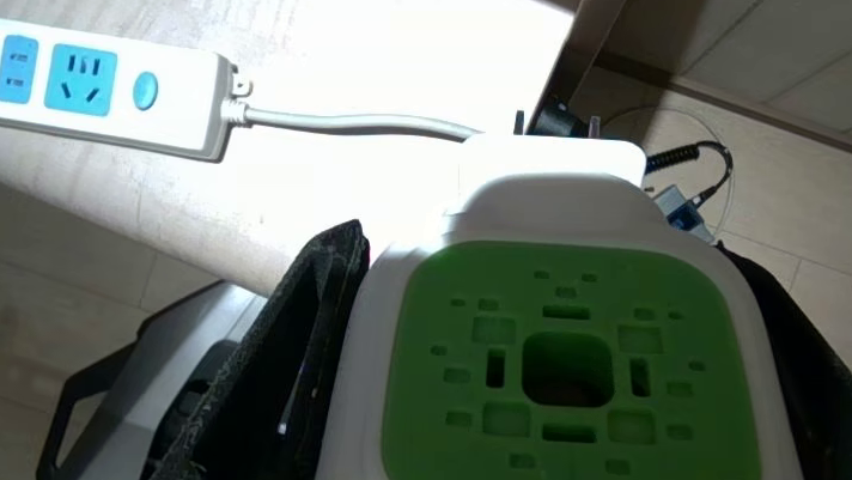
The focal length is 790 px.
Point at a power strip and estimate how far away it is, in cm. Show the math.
Position in the image: (1, 71)
Edge pixels: (57, 132), (74, 31)
Apparent size = √((74 - 57)² + (132 - 31)²) = 102 px
True size ≈ 5.3 cm
Depth = focal length · true size / apparent size = 790 · 5.3 / 102 = 41.0 cm
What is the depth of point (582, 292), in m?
0.086
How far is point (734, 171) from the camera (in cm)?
116.9
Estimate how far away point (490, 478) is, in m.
0.072
